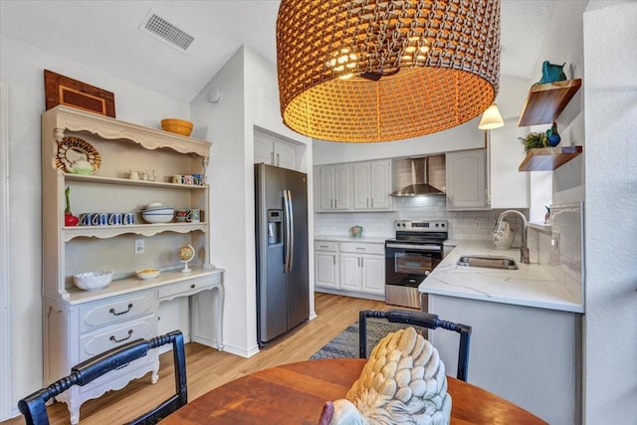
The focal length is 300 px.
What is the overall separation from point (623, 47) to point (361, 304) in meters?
3.67

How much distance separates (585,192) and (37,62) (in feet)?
11.3

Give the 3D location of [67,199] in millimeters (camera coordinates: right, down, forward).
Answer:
(-1803, -93, 2176)

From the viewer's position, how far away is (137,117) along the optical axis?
2.76 metres

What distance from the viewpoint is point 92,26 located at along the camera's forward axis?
221 centimetres

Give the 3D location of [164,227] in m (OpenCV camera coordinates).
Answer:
(-1.34, 0.13, 2.63)

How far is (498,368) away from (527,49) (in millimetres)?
2450

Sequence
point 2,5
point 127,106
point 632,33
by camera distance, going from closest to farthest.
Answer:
point 632,33, point 2,5, point 127,106

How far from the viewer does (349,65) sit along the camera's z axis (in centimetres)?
60

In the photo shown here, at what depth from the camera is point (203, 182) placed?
2.98 metres

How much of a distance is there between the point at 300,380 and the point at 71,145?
2.41m

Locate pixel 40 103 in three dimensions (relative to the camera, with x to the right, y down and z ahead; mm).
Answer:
(-1992, -784, 2172)

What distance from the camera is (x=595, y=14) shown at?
1355mm

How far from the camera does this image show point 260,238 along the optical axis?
2.88 metres

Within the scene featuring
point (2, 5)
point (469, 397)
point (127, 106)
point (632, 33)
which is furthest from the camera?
point (127, 106)

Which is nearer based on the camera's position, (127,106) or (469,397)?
(469,397)

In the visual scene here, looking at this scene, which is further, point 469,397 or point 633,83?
point 633,83

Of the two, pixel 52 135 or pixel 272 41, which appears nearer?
pixel 52 135

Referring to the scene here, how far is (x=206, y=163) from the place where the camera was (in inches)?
117

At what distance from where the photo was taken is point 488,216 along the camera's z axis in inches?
161

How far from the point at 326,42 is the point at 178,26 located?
248cm

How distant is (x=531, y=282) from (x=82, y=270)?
3.17 meters

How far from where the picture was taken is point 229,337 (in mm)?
2906
